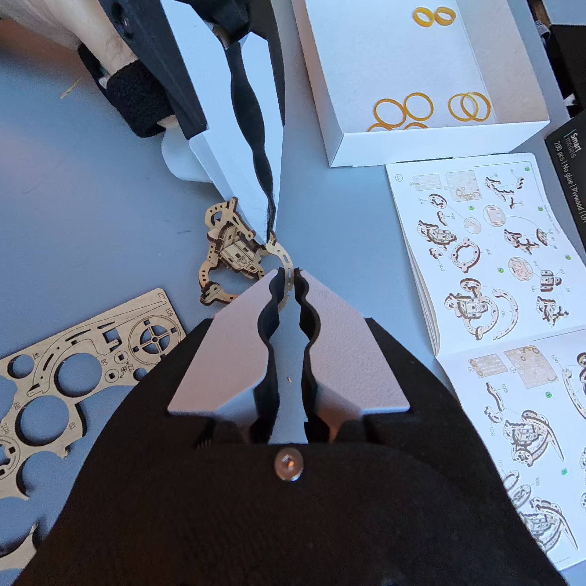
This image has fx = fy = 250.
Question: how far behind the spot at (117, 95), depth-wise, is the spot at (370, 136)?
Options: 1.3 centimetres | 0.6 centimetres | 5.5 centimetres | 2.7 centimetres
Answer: 5.5 centimetres

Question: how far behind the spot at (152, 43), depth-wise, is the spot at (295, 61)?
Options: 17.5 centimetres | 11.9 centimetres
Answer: 11.9 centimetres

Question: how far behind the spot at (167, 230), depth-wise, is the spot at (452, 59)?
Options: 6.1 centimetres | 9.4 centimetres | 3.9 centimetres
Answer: 6.1 centimetres

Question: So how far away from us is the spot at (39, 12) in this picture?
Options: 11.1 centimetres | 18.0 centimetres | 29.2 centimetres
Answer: 11.1 centimetres

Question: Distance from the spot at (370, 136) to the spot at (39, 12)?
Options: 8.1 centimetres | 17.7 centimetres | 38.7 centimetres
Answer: 17.7 centimetres

